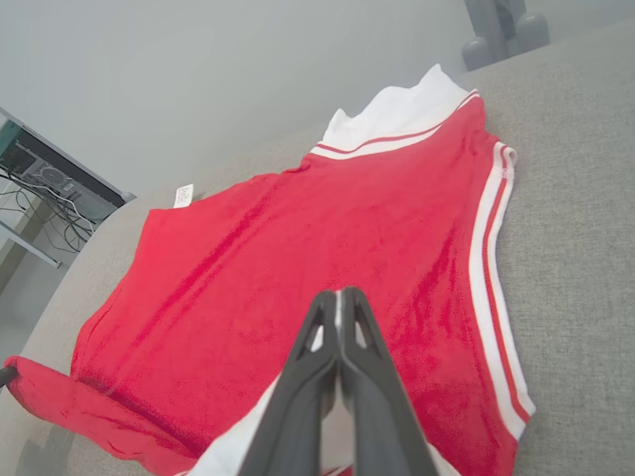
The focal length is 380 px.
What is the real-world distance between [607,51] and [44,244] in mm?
2334

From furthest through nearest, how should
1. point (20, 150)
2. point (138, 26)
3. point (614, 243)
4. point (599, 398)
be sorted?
point (20, 150) > point (138, 26) > point (614, 243) > point (599, 398)

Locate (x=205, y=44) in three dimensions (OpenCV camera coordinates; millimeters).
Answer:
(-189, -327, 681)

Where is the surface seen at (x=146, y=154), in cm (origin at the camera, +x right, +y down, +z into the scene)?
(-40.6, -19.8, 94.5)

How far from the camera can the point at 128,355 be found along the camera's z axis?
0.354 meters

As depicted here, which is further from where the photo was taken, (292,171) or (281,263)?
(292,171)

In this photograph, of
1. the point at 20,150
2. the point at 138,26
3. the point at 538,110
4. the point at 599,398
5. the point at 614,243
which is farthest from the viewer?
the point at 20,150

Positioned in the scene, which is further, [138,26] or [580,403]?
[138,26]

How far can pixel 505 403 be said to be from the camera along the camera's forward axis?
0.157 m

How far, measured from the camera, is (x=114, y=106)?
2.752 feet

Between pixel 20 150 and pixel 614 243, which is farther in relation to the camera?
pixel 20 150

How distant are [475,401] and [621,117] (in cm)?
18.6

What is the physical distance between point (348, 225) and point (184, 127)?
2.223 feet

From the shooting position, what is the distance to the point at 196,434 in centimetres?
25.6

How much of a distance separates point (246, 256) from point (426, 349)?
18.8 centimetres

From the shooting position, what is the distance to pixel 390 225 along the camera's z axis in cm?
25.6

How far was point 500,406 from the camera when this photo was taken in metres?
0.157

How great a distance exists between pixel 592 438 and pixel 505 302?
69mm

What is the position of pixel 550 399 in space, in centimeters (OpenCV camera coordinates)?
(10.0, 6.9, 15.5)

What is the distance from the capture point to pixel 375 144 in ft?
1.034

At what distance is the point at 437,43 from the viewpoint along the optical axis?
58.3 centimetres

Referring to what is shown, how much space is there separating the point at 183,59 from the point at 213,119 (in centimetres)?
12.4

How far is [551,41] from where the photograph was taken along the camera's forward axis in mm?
538
